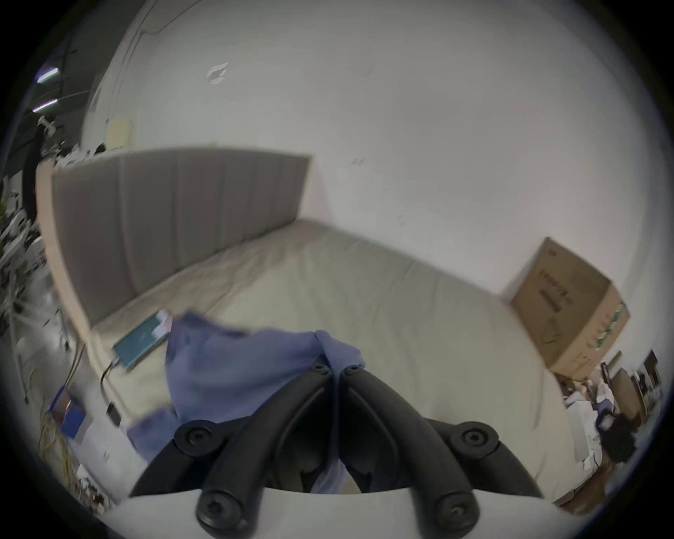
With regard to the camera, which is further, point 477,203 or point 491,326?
point 477,203

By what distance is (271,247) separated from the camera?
76.5 centimetres

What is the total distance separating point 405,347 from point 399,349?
0.080 ft

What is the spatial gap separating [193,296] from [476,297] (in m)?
1.193

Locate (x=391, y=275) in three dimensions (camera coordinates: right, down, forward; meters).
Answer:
(0.229, 0.022, 0.817)

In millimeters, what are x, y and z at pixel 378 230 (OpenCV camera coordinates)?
(235, -231, 1108)

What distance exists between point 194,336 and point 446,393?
0.561 m

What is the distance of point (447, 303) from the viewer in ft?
2.450

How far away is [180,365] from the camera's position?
249 millimetres

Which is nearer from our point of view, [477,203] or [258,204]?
[258,204]

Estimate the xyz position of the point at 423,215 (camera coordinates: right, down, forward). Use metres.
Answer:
(0.470, -0.298, 0.994)

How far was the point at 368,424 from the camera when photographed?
0.203 ft

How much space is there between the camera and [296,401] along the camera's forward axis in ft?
0.214

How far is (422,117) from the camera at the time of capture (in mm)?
770

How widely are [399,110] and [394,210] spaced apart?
561mm

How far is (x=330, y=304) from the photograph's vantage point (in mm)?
560

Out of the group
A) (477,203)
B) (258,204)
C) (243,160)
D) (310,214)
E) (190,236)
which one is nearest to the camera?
(190,236)

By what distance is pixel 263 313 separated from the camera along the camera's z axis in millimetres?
464

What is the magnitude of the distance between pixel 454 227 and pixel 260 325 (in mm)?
1041

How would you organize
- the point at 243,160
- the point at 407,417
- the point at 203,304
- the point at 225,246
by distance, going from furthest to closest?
the point at 225,246 > the point at 243,160 > the point at 203,304 > the point at 407,417

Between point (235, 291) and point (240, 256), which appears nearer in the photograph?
point (235, 291)

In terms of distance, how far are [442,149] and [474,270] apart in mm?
710

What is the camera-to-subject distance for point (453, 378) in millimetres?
414
